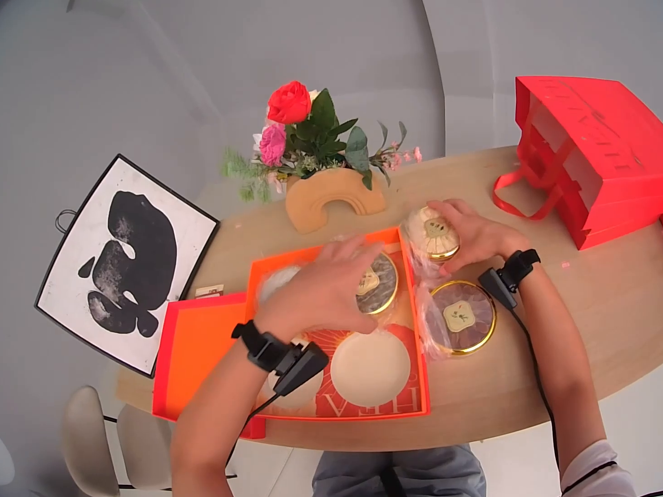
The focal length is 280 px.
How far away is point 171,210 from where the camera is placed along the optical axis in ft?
2.239

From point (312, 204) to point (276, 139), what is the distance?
0.579 feet

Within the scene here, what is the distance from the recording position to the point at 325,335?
1.406 feet

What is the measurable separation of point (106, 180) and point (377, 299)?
29.76 inches

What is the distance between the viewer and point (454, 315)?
14.55 inches

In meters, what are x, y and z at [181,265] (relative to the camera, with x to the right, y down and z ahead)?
(-0.409, 0.045, 0.684)

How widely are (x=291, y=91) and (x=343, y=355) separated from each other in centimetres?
36.8

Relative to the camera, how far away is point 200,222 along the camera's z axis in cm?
72.5

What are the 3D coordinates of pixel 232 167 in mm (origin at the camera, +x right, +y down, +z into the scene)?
(-193, -158, 503)

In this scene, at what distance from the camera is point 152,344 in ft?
1.910

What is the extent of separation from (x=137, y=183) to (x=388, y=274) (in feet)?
2.298

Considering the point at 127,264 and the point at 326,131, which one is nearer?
the point at 326,131

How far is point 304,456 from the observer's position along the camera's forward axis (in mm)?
1019

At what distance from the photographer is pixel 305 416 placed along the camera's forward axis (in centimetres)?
35.8

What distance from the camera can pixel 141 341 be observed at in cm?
56.5

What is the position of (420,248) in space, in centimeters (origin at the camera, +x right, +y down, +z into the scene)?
(14.9, 0.0, 44.9)

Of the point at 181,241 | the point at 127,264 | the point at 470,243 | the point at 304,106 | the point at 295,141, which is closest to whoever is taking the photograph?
the point at 304,106

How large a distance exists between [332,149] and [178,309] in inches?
20.65

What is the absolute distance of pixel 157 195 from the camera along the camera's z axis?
2.167 feet

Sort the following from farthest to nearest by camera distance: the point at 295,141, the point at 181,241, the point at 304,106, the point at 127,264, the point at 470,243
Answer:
the point at 181,241 → the point at 127,264 → the point at 295,141 → the point at 470,243 → the point at 304,106

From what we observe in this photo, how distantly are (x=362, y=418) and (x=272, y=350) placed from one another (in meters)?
0.187

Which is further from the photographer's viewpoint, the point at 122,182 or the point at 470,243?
the point at 122,182

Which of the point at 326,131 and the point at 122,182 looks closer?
the point at 326,131
